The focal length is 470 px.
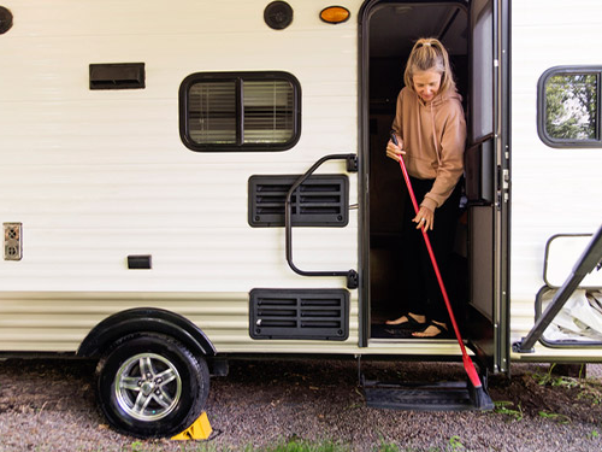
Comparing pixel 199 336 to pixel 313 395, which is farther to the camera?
pixel 313 395

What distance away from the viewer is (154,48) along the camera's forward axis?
9.46ft

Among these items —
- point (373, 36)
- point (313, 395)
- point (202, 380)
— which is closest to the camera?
point (202, 380)

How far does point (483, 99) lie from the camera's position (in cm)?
291

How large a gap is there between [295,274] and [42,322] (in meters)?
1.64

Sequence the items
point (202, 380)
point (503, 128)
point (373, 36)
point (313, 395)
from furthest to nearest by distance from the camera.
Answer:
point (373, 36) > point (313, 395) > point (202, 380) > point (503, 128)

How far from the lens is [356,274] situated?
2830 millimetres

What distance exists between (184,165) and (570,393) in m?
3.28

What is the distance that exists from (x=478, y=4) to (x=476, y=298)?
5.98ft

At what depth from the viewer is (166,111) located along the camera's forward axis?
289cm

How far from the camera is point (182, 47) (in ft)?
9.44

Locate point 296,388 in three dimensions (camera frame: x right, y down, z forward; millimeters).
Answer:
(-32, 1266, 3675)

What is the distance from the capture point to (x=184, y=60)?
288 centimetres

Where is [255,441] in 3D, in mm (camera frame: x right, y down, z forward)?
(-283, 1354, 2969)

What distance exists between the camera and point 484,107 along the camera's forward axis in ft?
9.47

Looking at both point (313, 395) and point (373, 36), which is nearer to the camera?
point (313, 395)

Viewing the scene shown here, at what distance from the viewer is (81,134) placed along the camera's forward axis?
2.93 m

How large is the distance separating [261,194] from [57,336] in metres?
1.60

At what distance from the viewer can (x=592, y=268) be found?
2207 mm

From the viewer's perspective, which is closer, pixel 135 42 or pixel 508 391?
pixel 135 42

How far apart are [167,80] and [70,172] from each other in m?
0.83

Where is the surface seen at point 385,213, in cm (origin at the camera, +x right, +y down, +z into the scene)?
(99, -14, 546)

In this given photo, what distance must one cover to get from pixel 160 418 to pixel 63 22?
8.26ft
